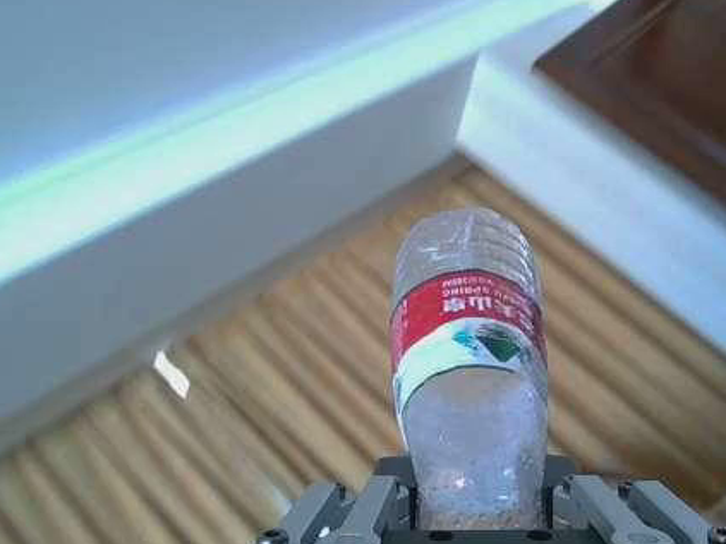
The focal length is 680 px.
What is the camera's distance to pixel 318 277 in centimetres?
222.7

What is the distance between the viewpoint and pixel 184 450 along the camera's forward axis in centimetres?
188.4

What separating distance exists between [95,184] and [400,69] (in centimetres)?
81.7

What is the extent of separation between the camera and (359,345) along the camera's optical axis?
6.941 ft

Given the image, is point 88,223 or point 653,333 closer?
point 88,223

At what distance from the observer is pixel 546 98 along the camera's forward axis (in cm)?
190.0

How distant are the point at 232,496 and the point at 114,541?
0.299 metres

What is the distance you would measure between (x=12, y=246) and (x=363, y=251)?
1.181 m

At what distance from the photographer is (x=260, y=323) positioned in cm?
211.6

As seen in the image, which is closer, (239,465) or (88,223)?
(88,223)

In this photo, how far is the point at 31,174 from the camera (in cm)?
134.6

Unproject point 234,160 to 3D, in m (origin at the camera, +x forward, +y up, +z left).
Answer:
(1.529, 0.240, 0.276)

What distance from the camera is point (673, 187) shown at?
177.5 centimetres

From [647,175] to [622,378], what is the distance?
2.114 ft

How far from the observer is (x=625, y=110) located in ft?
5.661

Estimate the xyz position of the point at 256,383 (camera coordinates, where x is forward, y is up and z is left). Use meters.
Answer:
(2.014, -0.330, 0.308)

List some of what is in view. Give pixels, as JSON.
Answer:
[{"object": "clear bottle", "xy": [465, 369]}]
